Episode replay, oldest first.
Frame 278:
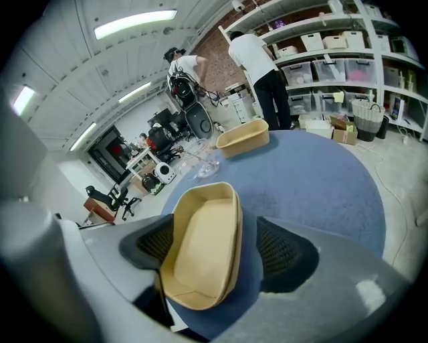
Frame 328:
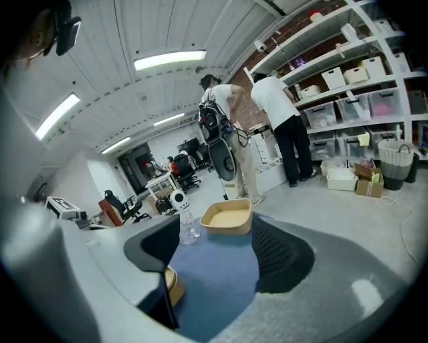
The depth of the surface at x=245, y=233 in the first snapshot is 136mm.
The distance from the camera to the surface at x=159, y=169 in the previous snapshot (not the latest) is 1731mm.
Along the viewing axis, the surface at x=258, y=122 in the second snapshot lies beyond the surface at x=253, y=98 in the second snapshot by 1240mm.
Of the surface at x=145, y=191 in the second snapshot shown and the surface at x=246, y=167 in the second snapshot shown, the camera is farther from the surface at x=145, y=191 in the second snapshot shown.
